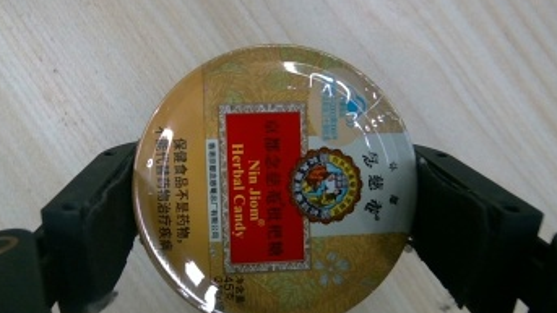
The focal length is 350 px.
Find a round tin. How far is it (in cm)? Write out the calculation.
Location: (275, 180)
Edge pixels: (133, 187), (414, 187)
Span in the image = 414 - 133 = 281 px
Real span ≈ 6.0 cm
Depth = focal length × real span / span in the image = 350 × 6.0 / 281 = 7.5 cm
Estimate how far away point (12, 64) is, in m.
0.122
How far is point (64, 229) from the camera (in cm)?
6.0
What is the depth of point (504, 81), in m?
0.131
